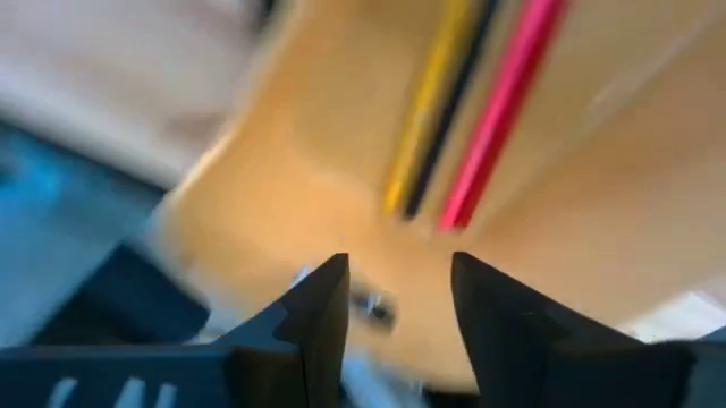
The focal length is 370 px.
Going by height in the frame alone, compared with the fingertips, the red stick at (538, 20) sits higher.
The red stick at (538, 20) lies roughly 4.3 in from the fingertips.
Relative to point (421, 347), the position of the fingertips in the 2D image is higher.
